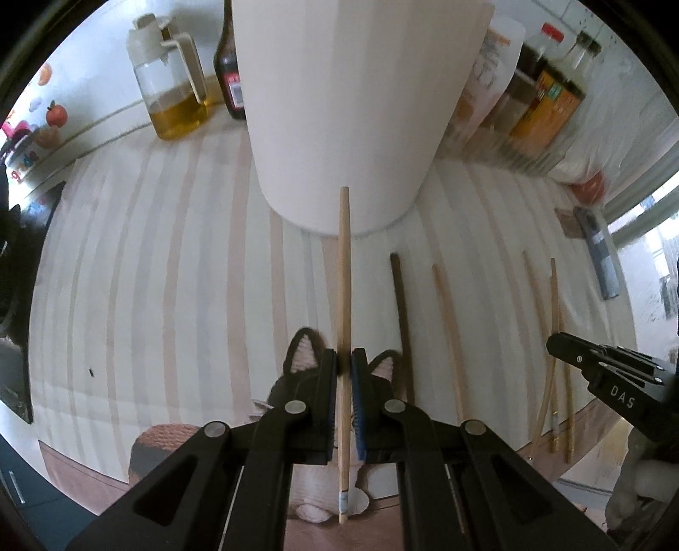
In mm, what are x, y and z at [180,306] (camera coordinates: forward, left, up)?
(200, 144, -14)

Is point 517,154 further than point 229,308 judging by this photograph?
Yes

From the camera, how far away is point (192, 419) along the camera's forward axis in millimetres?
174

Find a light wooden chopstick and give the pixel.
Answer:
(345, 271)

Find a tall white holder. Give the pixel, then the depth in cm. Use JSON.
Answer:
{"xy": [339, 106], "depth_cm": 11.2}

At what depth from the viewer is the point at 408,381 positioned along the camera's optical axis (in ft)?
0.682

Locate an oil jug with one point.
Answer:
[173, 85]

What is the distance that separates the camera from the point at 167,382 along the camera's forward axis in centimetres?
18.0

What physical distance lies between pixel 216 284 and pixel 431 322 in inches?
7.77

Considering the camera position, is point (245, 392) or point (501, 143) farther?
point (501, 143)

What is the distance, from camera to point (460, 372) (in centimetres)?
21.8

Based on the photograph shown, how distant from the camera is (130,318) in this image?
18.8cm

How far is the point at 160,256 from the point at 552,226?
0.520 metres

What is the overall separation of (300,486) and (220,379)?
114 millimetres

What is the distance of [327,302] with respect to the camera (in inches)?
8.63

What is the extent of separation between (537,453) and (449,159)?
39.7cm

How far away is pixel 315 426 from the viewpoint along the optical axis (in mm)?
70

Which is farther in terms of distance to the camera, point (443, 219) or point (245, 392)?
point (443, 219)

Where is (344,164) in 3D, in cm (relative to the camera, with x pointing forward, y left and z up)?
(15.5, -0.2, 8.2)

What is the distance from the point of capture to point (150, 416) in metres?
0.168
